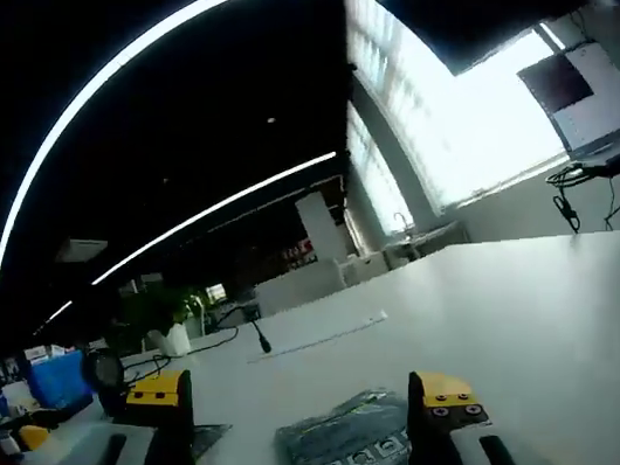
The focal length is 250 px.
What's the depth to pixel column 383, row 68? Pixel column 383, row 68 sits about 176 cm away.
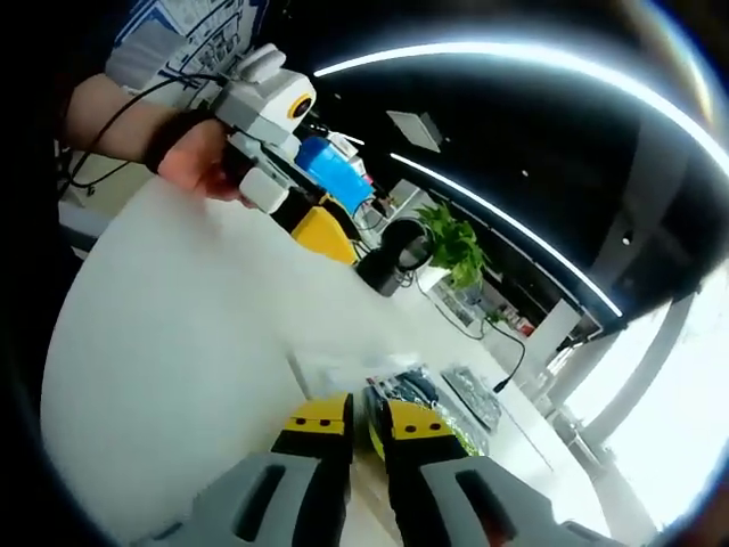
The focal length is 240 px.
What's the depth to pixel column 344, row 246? Pixel column 344, row 246 sits about 17 cm away.
